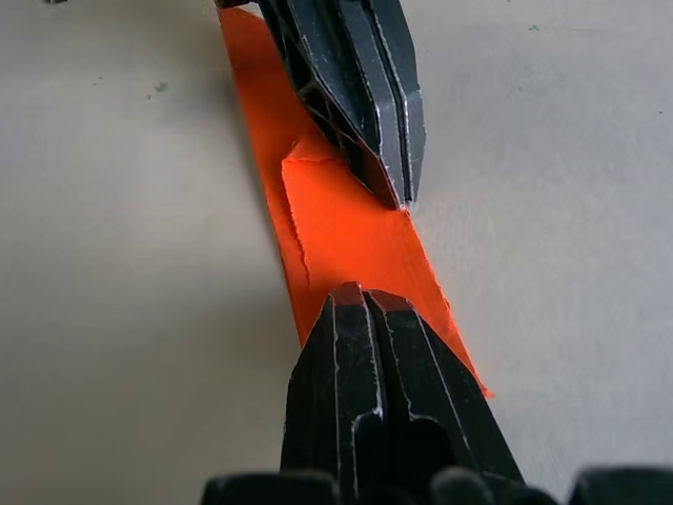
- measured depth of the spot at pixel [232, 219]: 0.113 meters
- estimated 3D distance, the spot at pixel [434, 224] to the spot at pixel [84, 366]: 0.095 meters
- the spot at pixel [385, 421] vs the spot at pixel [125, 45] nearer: The spot at pixel [385, 421]
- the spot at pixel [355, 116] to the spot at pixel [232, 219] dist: 0.043 meters
